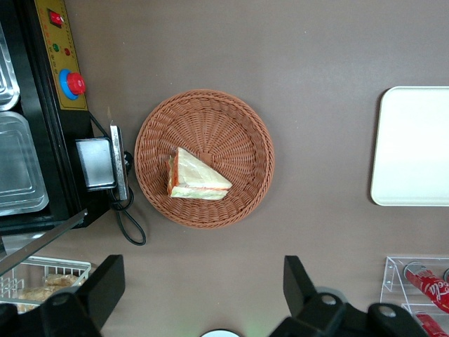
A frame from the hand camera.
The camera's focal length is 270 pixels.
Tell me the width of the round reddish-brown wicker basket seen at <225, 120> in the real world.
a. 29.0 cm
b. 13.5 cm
a.
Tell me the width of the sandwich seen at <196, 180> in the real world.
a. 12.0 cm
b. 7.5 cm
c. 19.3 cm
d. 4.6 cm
a.
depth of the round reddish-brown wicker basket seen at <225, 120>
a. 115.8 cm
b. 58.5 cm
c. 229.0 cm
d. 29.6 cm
b.
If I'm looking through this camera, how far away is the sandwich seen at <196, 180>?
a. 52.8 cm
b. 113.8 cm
a.
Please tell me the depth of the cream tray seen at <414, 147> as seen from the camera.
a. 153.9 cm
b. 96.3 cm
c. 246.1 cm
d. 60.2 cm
d.
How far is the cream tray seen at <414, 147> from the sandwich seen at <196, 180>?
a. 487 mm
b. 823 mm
a.
